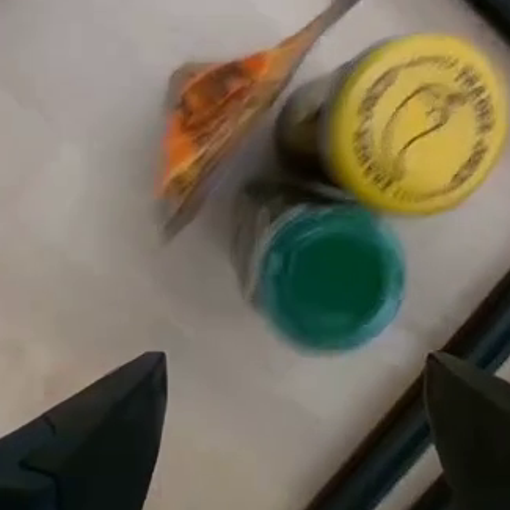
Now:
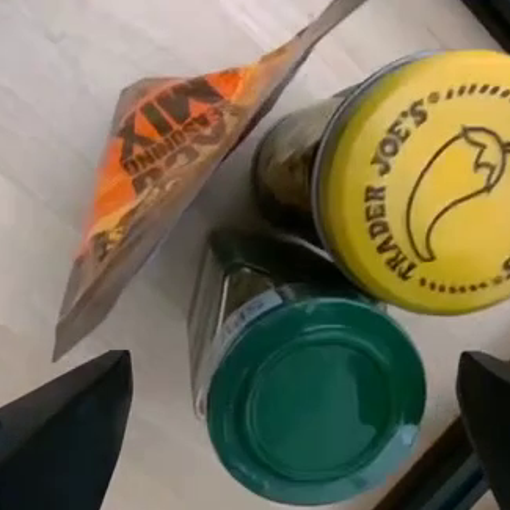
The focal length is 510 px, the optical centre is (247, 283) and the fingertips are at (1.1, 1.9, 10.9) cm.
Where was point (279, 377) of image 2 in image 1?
[305, 258]
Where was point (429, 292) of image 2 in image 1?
[402, 199]
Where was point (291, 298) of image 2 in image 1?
[306, 211]
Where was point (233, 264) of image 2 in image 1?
[265, 198]
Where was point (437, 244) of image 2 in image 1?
[405, 165]
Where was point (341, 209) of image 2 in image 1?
[338, 148]
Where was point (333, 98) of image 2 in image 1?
[332, 71]
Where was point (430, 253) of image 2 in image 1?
[401, 172]
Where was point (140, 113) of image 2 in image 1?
[191, 91]
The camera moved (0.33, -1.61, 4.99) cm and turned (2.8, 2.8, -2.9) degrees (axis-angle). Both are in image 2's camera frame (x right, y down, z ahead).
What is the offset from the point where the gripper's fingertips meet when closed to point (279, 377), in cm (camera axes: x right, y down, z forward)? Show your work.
Same point in image 1: (305, 258)
Lens distortion: small
Without the rotation = (305, 258) rotated by (-2.8, -2.8, 2.9) degrees = (280, 285)
Parallax in y = 285 - 377 = -92 px
Pixels from centre = 285 - 283 = 2 px
Depth = (focal length × move down - pixels from centre × move ahead) / parallax = (510 × (-1.61) - 2 × 4.99) / (-92) = (-821.1 - 9.98) / (-92) = -831.08 / (-92) = 9.0 cm
Right of the camera = (x - centre x) × depth / focal length = (279 - 247) × 9.0 / 510 = 0.6 cm
Down from the camera = (y - centre y) × depth / focal length = (377 - 283) × 9.0 / 510 = 1.7 cm
Offset = (right, down, depth) - fingertips = (0.6, 1.7, 9.0) - (1.1, 1.9, 10.9) = (-0.5, -0.2, -1.9) cm
Between the fingers? yes
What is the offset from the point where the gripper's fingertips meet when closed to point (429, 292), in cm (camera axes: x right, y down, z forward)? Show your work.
Same point in image 1: (402, 199)
Lens distortion: small
Without the rotation = (402, 199) rotated by (-2.8, -2.8, 2.9) degrees = (378, 233)
Parallax in y = 233 - 292 = -59 px
Pixels from centre = 233 - 283 = -50 px
Depth = (focal length × move down - pixels from centre × move ahead) / parallax = (510 × (-1.61) - (-50) × 4.99) / (-59) = (-821.1 - (-249.5)) / (-59) = -571.6 / (-59) = 9.7 cm
Right of the camera = (x - centre x) × depth / focal length = (429 - 247) × 9.7 / 510 = 3.5 cm
Down from the camera = (y - centre y) × depth / focal length = (292 - 283) × 9.7 / 510 = 0.2 cm
Offset = (right, down, depth) - fingertips = (3.5, 0.2, 9.7) - (1.1, 1.9, 10.9) = (2.4, -1.7, -1.2) cm
Between the fingers? no
